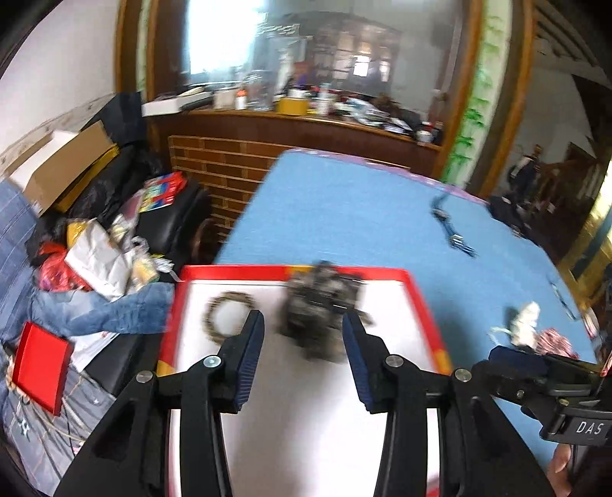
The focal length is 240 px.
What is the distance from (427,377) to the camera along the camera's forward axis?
0.069 meters

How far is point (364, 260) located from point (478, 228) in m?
0.384

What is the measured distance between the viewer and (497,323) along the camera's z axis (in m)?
0.263

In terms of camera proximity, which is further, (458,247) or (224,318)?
(458,247)

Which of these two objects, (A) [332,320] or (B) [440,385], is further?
(A) [332,320]

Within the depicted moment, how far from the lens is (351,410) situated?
173 millimetres

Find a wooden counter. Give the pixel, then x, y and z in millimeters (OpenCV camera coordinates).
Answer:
(306, 126), at (9, -417, 678)

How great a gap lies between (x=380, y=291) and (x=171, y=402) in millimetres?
255

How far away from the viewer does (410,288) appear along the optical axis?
26.7cm

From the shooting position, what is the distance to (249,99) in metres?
0.656

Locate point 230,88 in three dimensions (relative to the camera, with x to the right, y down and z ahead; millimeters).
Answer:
(-256, -581, 634)

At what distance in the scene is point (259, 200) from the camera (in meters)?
0.410

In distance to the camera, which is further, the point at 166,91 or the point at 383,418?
the point at 166,91

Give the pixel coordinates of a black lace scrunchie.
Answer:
(321, 310)

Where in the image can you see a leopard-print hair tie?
(228, 319)

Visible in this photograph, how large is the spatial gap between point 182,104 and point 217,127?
18.8 centimetres

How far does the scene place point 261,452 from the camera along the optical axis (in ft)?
0.449

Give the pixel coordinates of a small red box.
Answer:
[40,367]

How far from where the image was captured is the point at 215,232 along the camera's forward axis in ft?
3.316

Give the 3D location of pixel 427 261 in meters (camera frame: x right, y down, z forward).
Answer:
(0.201, 0.009, 0.345)

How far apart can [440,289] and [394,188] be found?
1.002 feet

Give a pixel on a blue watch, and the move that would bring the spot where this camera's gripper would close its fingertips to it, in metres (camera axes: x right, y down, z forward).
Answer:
(453, 233), offset (0.303, -0.079, 0.273)
